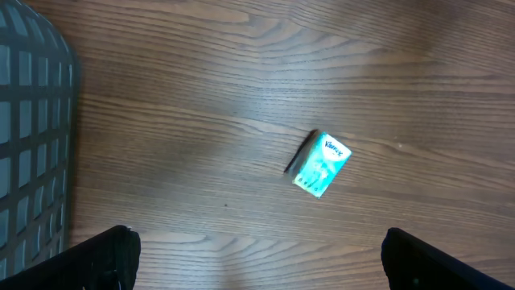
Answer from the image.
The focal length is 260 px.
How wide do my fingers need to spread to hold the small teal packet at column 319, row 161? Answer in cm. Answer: 5.3 centimeters.
